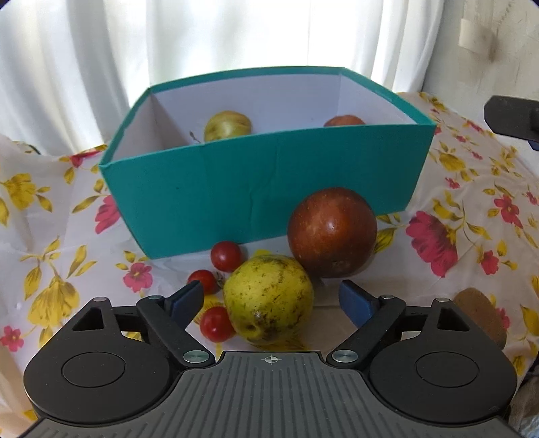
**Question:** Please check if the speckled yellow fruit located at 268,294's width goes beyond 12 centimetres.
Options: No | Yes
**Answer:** No

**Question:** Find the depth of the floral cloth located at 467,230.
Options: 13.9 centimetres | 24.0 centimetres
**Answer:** 24.0 centimetres

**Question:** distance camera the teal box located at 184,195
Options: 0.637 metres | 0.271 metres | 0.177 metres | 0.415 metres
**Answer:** 0.177 metres

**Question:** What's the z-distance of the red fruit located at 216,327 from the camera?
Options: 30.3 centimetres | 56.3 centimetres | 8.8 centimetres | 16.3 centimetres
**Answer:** 16.3 centimetres

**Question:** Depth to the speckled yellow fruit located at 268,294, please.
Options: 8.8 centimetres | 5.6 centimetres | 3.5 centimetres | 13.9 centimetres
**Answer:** 13.9 centimetres

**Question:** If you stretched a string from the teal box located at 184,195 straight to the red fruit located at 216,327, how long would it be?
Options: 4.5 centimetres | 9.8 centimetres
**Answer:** 9.8 centimetres

